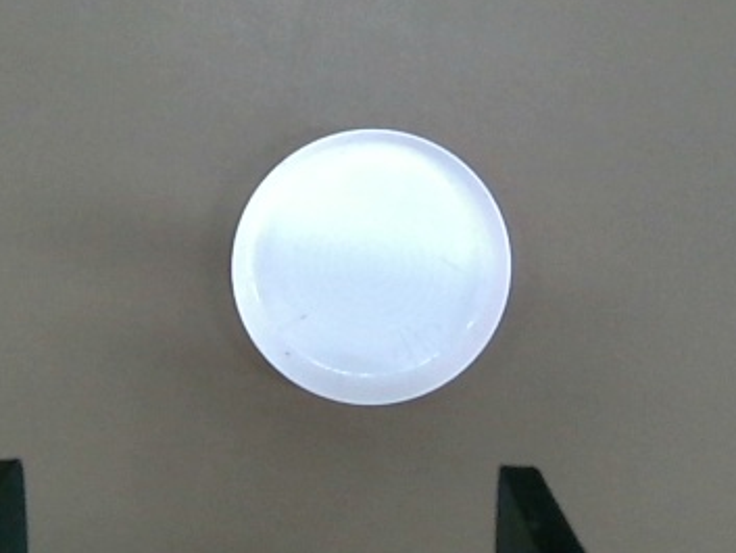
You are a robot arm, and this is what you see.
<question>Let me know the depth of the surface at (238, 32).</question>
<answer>about 20 inches</answer>
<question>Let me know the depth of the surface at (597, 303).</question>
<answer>about 22 inches</answer>
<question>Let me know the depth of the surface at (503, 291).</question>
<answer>about 22 inches</answer>
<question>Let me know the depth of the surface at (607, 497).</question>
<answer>about 24 inches</answer>
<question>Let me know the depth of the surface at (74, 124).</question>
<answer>about 21 inches</answer>
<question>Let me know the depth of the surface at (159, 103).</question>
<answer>about 21 inches</answer>
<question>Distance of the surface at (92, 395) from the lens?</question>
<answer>about 22 inches</answer>
